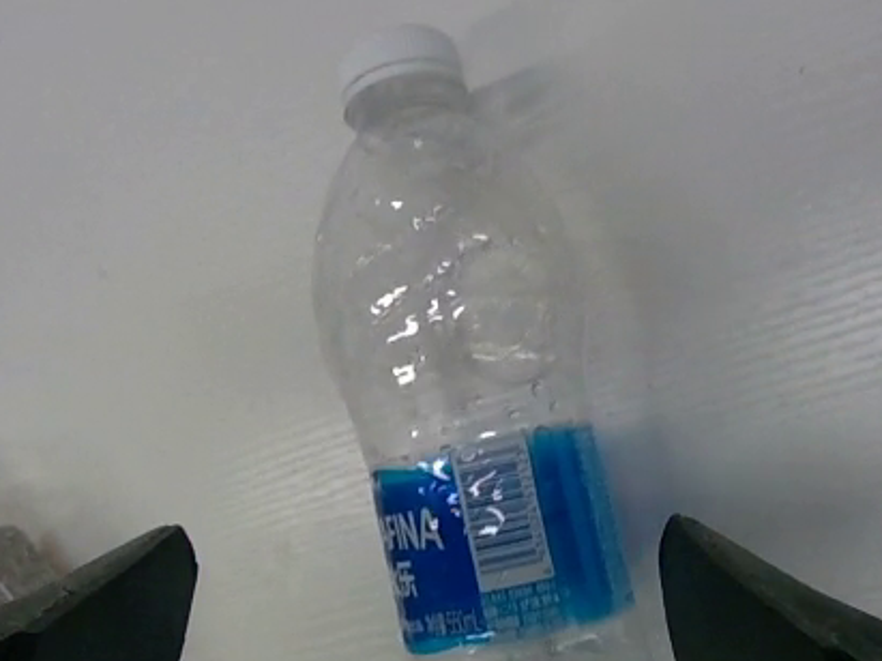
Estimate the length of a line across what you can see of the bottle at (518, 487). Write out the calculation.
Physical size ≈ 5.0 cm
Edges: (378, 516), (601, 471)
Size in pixels = √((601 − 378)² + (516 − 471)²) = 227 px
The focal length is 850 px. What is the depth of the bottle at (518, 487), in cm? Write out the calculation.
Distance = focal length × physical size / size in pixels = 850 × 5.0 / 227 = 18.7 cm
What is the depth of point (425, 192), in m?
0.192
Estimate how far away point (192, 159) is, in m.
0.278
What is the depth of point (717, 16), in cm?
21.5
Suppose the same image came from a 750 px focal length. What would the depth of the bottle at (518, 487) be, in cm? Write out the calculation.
Distance = focal length × physical size / size in pixels = 750 × 5.0 / 227 = 16.5 cm
